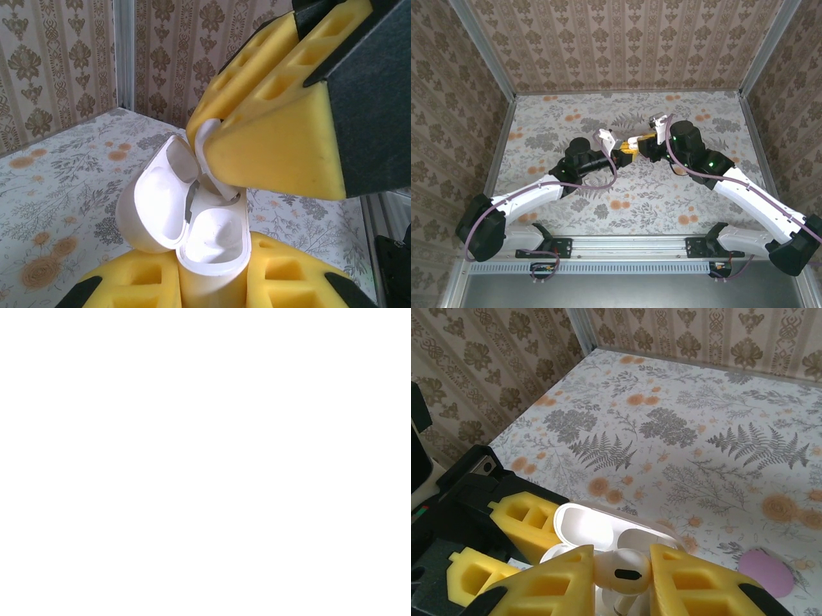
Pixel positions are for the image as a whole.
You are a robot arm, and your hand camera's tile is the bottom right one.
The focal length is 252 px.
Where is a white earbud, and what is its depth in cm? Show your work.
Position in the image: (621, 570)
Edge pixels: (608, 551), (637, 595)
Size in pixels = √((637 − 608)² + (595 − 551)²) = 53 px
Real size ≈ 1.6 cm
Distance from the camera = focal length × real size ÷ size in pixels = 252 × 1.6 ÷ 53 = 7.6 cm
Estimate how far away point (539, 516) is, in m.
0.125
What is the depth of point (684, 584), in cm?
7.2
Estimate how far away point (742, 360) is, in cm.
56.3
